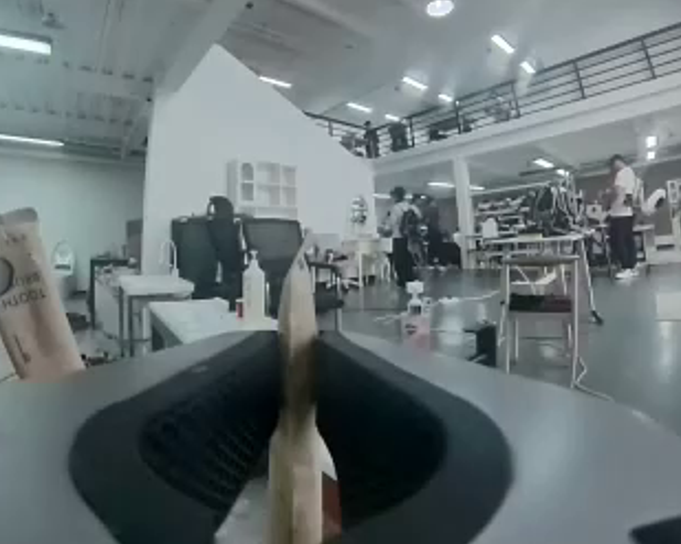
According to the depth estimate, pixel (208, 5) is 5.2 feet from the camera.
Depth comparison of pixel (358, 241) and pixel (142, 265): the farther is pixel (358, 241).
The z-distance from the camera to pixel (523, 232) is 7.3 feet.
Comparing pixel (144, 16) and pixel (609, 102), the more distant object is pixel (609, 102).
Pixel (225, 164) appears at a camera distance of 12.8 feet.
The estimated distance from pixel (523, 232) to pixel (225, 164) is 11.1 feet.
